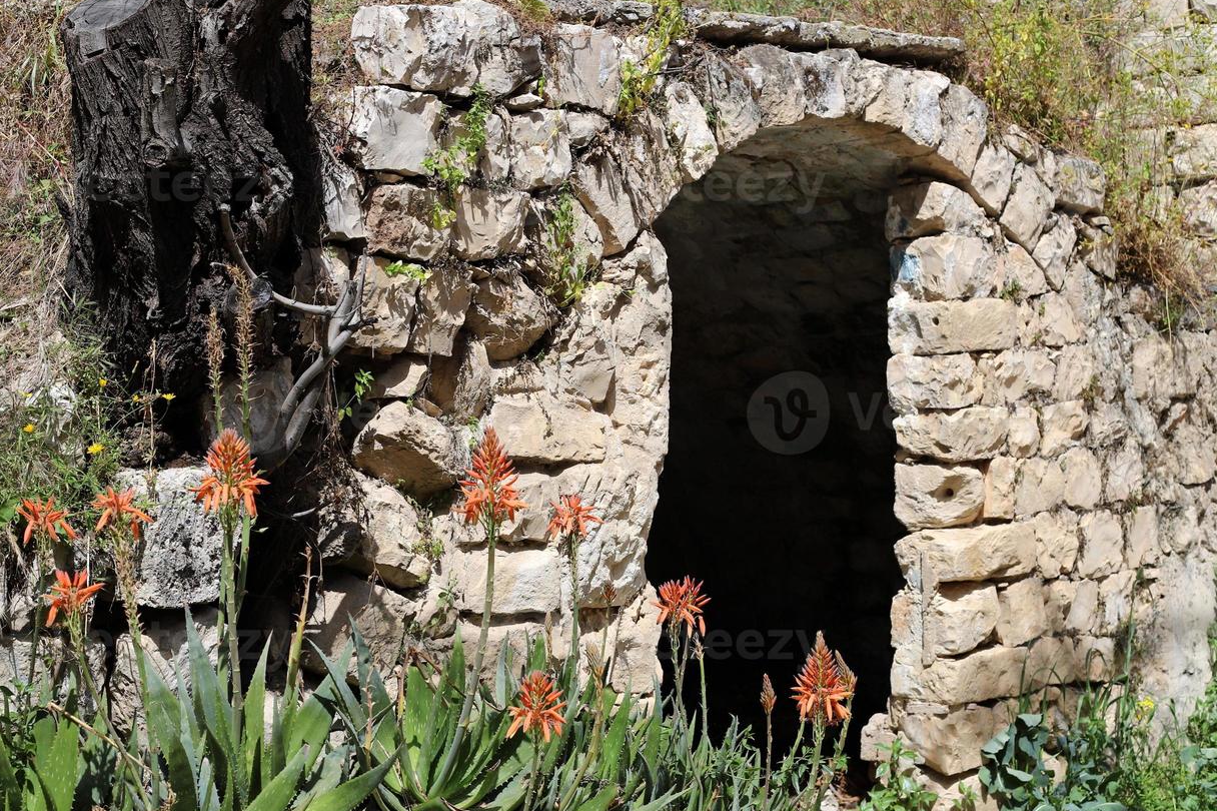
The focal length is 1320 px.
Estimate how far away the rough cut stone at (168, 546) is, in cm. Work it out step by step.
Opposite edges: (161, 469), (185, 605)
Physical span ≈ 34.5 cm
Span in the image = sqrt((185 - 161)^2 + (605 - 469)^2) = 138 px
Distance from the camera = focal length * physical span / span in the image = 1320 * 34.5 / 138 = 330.0 cm
